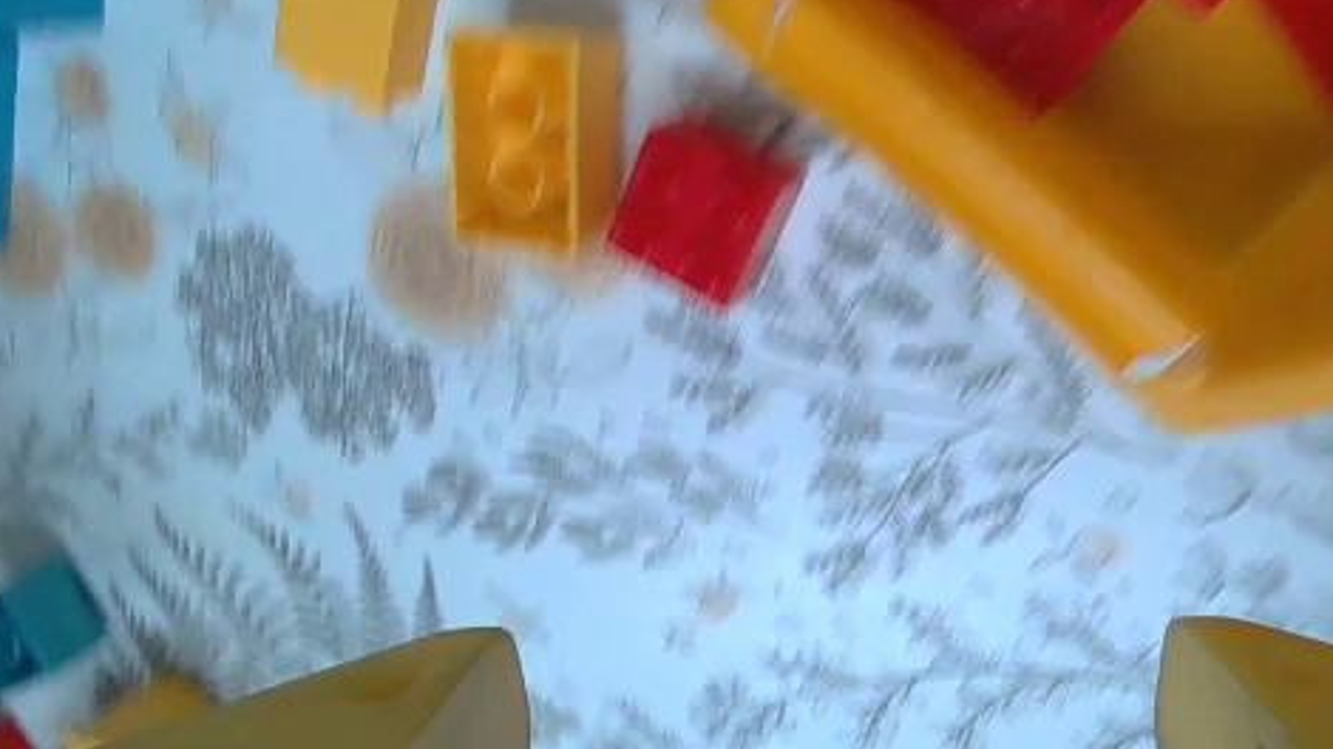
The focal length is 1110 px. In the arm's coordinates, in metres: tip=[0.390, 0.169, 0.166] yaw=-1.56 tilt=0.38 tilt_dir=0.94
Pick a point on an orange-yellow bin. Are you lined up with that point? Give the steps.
Orange-yellow bin: pixel (988, 182)
Going straight down, the gripper lands at: (1023, 318)
Gap right in the image: about -0.006 m
Gap up in the image: about 0.025 m
Image right, in the arm's axes = (cos(yaw), sin(yaw)) = (cos(-1.56), sin(-1.56)) = (0.011, -1.000)
Image up, in the arm's axes = (-sin(yaw), cos(yaw)) = (1.000, 0.011)
Move = gap right * image right + gap up * image up = -0.006 * (0.011, -1.000) + 0.025 * (1.000, 0.011) = (0.025, 0.006) m
New position = tip + move = (0.390, 0.169) + (0.025, 0.006) = (0.415, 0.175) m
Length of the move = sqrt(0.025^2 + 0.006^2) = 0.026 m
Lined up (within 0.02 m)? 0.026 >= 0.02, so no
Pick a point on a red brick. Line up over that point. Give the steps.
Red brick: pixel (707, 205)
Going straight down, the gripper lands at: (1023, 318)
Gap right in the image: about -0.069 m
Gap up in the image: about 0.015 m
Image right, in the arm's axes = (cos(yaw), sin(yaw)) = (cos(-1.56), sin(-1.56)) = (0.011, -1.000)
Image up, in the arm's axes = (-sin(yaw), cos(yaw)) = (1.000, 0.011)
Move = gap right * image right + gap up * image up = -0.069 * (0.011, -1.000) + 0.015 * (1.000, 0.011) = (0.014, 0.069) m
New position = tip + move = (0.390, 0.169) + (0.014, 0.069) = (0.404, 0.238) m
Length of the move = sqrt(0.014^2 + 0.069^2) = 0.070 m
Already lined up (within 0.02 m)? 0.070 >= 0.02, so no
